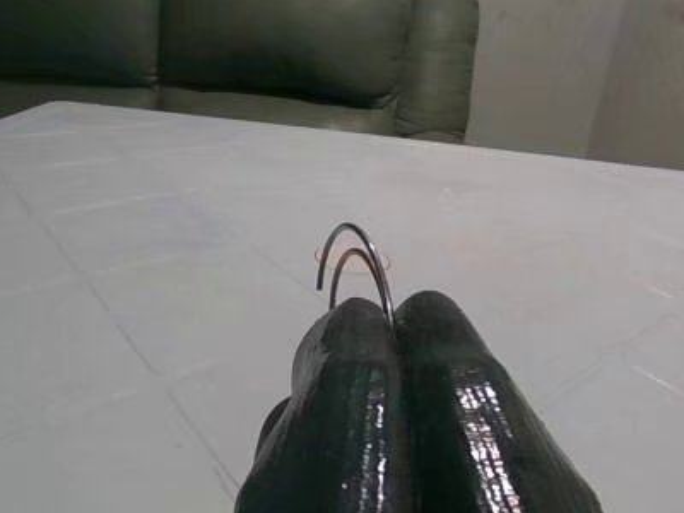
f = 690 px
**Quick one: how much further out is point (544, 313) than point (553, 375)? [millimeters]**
about 67 millimetres

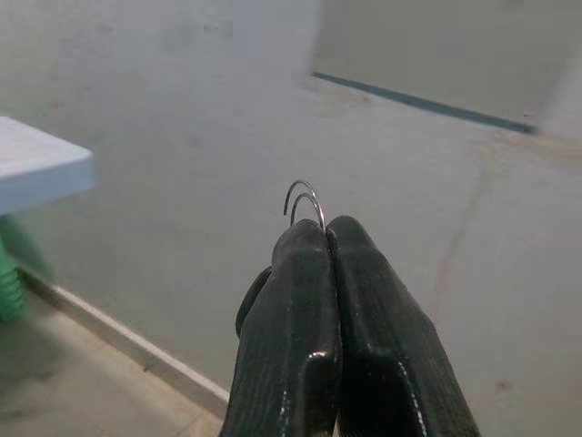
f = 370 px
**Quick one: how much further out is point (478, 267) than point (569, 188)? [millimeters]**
about 76 millimetres

